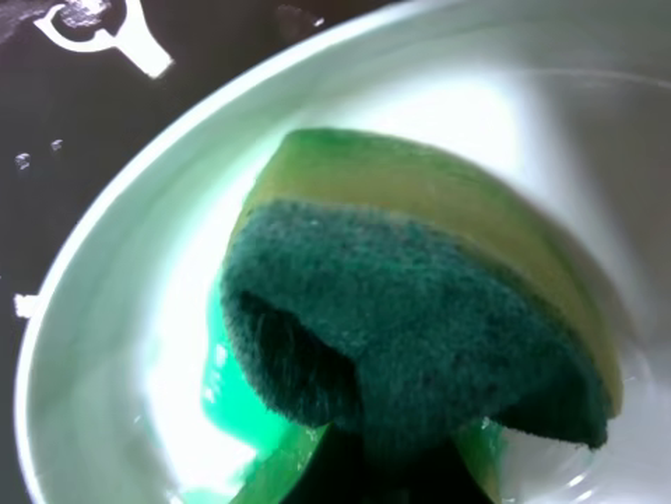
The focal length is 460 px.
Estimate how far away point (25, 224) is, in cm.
8.1
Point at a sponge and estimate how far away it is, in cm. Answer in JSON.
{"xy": [415, 326], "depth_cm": 7.0}
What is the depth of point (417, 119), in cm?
7.2
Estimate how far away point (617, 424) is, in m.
0.106
